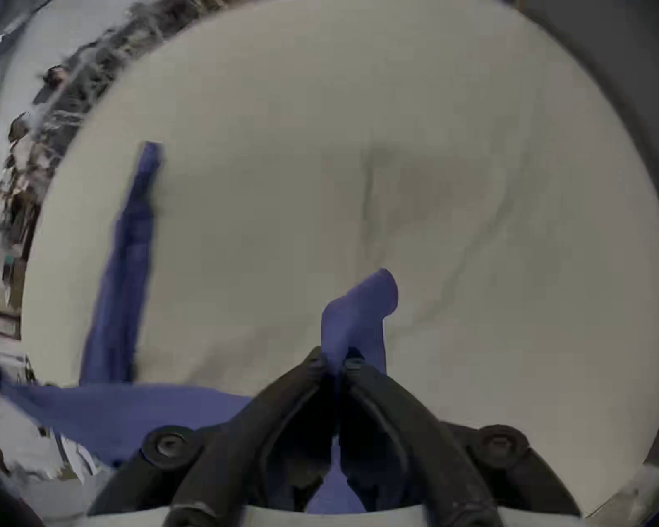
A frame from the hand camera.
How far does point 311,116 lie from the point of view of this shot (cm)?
23.0 cm
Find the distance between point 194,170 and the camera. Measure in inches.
9.5 in
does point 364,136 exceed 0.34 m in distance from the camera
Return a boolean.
false
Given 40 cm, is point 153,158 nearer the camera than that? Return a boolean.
true
